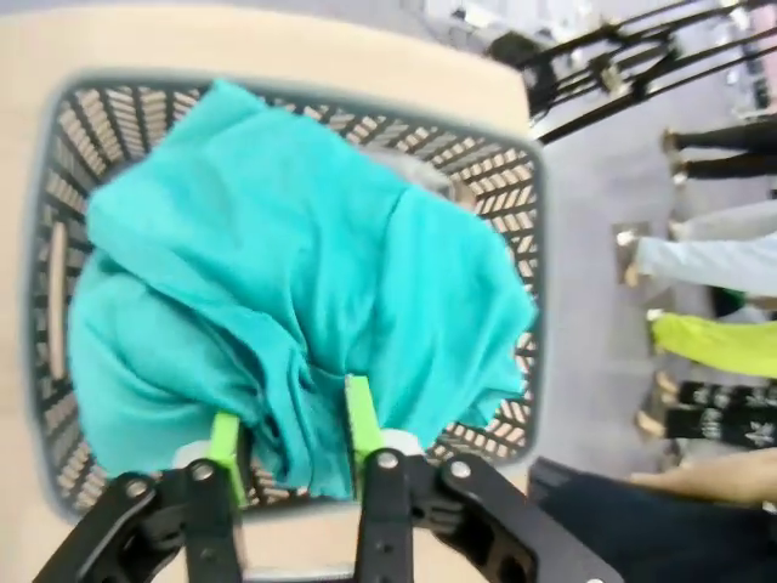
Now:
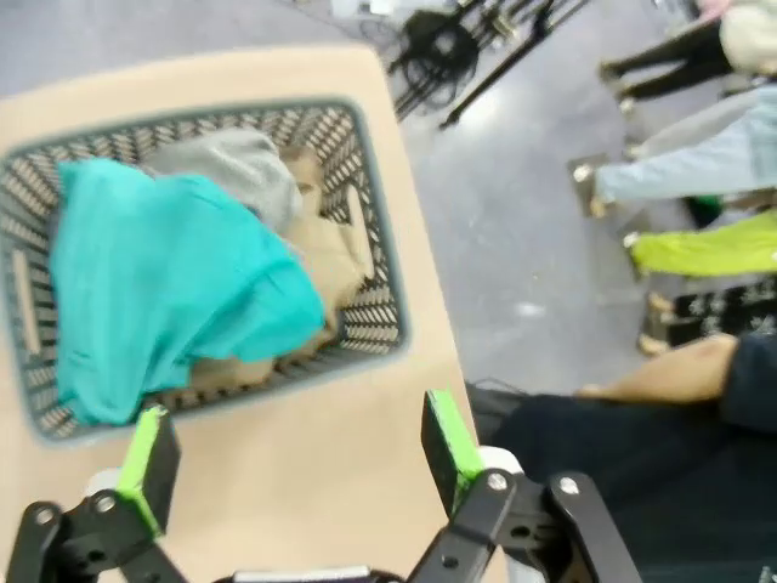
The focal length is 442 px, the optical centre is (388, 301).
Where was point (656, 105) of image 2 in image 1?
[706, 186]
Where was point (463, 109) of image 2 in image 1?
hidden
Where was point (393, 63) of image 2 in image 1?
hidden
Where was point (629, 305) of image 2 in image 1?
[636, 378]
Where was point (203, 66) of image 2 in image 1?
[338, 37]
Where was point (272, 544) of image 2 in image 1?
out of view
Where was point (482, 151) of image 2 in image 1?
hidden
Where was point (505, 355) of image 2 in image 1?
hidden
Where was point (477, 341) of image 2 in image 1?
hidden
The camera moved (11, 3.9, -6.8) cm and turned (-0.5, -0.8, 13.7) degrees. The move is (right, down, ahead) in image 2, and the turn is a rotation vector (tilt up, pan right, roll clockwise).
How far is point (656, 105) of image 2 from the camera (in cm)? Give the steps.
In image 1: (706, 186)
Lens distortion: too large to triangulate
Depth: about 238.1 cm
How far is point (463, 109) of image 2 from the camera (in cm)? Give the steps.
In image 1: hidden, so can't triangulate
Depth: about 142.4 cm
